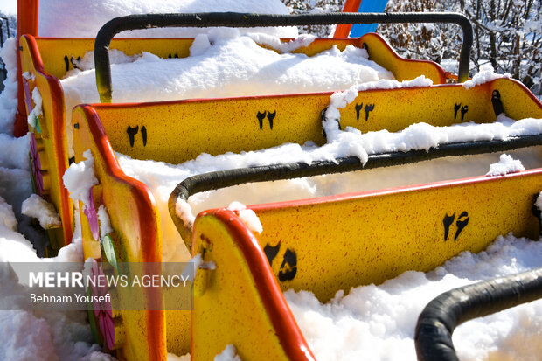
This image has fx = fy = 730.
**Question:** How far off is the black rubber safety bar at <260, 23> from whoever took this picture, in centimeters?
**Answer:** 295.0 centimeters

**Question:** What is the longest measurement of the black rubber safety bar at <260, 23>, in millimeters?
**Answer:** 1432 millimeters

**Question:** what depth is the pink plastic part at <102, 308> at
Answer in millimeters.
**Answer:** 2356 millimeters

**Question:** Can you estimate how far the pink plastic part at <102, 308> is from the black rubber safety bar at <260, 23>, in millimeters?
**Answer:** 1305 millimeters

